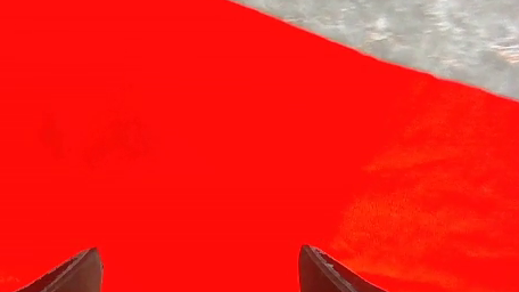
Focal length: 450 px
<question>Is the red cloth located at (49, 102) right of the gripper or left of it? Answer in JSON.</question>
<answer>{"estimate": "left"}</answer>
